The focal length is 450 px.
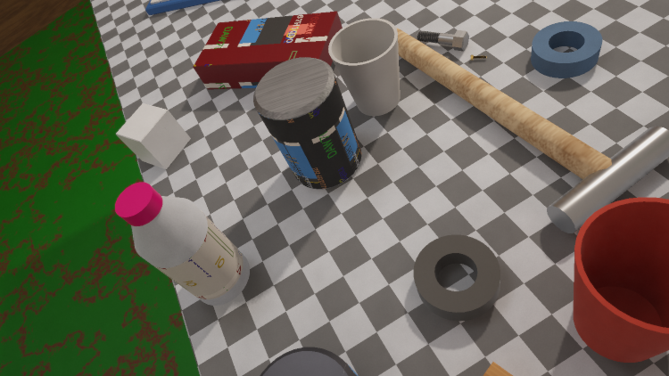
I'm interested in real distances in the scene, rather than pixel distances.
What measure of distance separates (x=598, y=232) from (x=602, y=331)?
5.8cm

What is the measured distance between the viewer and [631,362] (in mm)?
299

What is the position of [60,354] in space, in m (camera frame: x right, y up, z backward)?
(-0.834, -0.506, -1.362)

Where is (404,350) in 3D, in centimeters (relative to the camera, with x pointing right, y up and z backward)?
(5.3, -12.4, -34.4)

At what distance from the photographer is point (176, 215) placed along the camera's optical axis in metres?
0.34

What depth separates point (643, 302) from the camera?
0.32 meters

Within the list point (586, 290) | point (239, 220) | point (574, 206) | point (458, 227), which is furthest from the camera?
point (239, 220)

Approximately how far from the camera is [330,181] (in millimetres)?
440

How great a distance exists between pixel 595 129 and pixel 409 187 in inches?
6.74

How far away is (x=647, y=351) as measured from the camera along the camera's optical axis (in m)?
0.26

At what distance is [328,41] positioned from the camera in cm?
53.5

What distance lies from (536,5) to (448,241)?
1.070 feet

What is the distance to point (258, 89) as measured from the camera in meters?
0.40

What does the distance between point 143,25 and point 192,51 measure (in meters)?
0.16

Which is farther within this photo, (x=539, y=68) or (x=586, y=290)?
(x=539, y=68)

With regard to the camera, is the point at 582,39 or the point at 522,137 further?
the point at 582,39

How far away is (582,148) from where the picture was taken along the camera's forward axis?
0.37 metres
